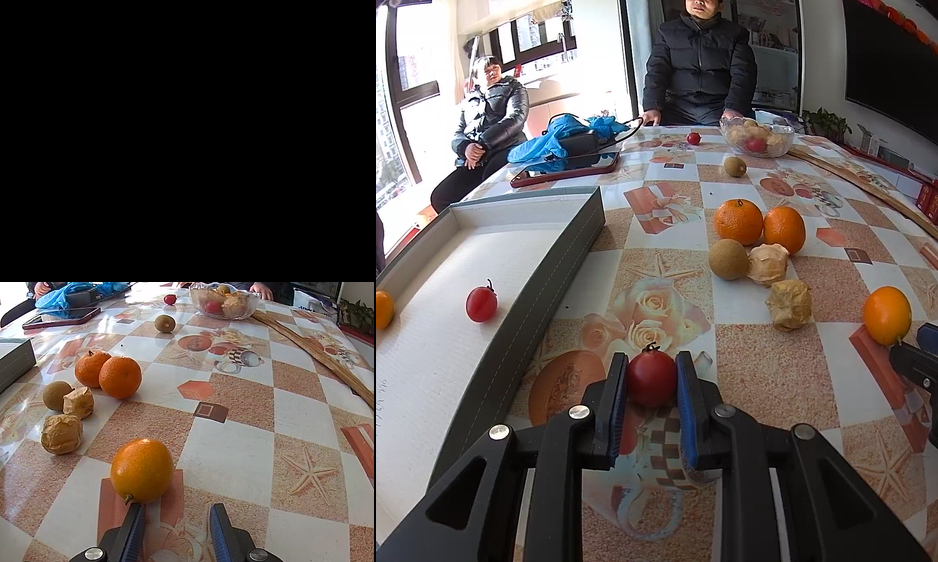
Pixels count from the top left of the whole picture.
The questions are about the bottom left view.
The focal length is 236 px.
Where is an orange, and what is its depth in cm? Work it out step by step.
Pixel: (142, 470)
Opposite edges: (142, 438), (142, 503)
Size in pixels = 503 - 438 = 65 px
Physical size: about 3.3 cm
Depth = focal length * physical size / size in pixels = 236 * 3.3 / 65 = 12.0 cm
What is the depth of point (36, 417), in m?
0.180
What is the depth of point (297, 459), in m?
0.156
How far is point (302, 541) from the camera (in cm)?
11.7
